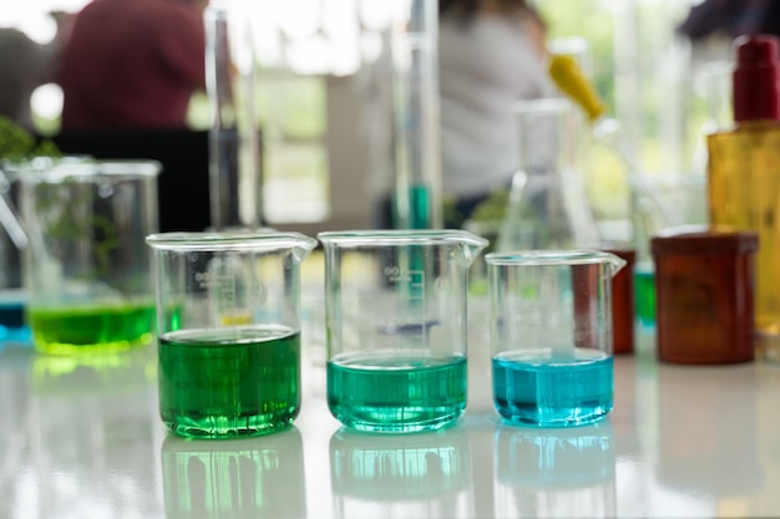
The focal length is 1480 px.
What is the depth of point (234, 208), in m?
0.771
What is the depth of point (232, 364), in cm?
53.4
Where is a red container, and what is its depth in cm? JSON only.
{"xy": [704, 295], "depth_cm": 65.2}
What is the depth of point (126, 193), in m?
0.769
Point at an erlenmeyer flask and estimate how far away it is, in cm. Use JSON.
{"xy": [548, 181], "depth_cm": 74.4}
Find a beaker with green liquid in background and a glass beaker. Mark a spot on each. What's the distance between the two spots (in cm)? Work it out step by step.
Beaker with green liquid in background: at (86, 253), depth ~ 75.4 cm
Glass beaker: at (228, 331), depth ~ 55.8 cm
Offset across the image ~ 9.8 cm
Depth offset = 75.4 - 55.8 = 19.6 cm
Distance = sqrt(offset across the image**2 + depth offset**2) = sqrt(9.8**2 + 19.6**2) = 21.9 cm
